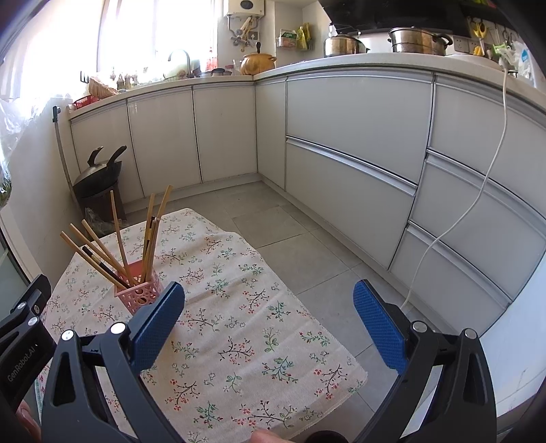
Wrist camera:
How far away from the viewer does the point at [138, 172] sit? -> 1.08 metres
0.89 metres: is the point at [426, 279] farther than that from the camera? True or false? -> False
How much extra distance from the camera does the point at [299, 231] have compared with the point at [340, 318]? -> 0.41 metres
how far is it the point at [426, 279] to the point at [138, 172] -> 1.49 metres
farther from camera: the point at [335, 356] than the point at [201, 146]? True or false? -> False
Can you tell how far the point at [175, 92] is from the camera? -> 0.94 metres
